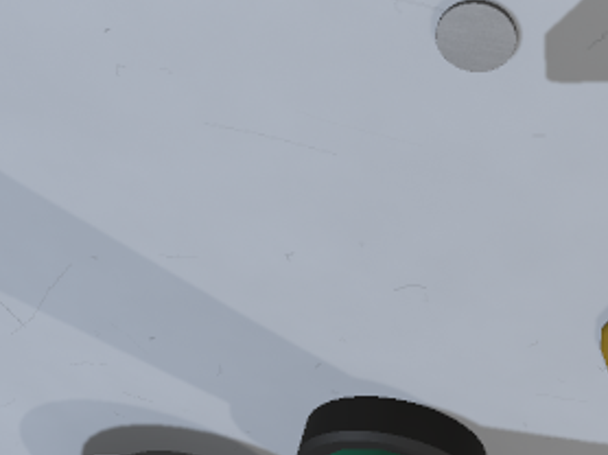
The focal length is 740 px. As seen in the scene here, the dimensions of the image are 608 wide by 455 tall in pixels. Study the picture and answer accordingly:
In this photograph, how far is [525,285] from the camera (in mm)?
255

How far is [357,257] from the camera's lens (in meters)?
0.27

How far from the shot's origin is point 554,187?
0.22 metres

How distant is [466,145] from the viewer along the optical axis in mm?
215

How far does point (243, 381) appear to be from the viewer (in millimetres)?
360

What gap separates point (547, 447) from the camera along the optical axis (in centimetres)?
33.4

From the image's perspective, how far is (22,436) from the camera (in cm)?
47.8

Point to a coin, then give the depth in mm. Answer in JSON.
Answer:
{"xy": [475, 36], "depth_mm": 185}

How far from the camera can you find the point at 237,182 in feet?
0.84
